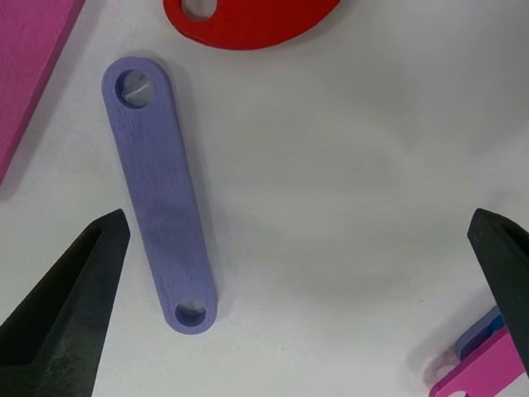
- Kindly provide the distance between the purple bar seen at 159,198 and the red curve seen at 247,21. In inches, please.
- 2.2 inches
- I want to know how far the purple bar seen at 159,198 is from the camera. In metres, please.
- 0.131 metres
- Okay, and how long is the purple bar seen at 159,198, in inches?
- 3.4 inches
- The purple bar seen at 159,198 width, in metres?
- 0.019 metres
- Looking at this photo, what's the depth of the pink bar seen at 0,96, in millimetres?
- 117 millimetres
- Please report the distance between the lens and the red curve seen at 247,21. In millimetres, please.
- 116 millimetres
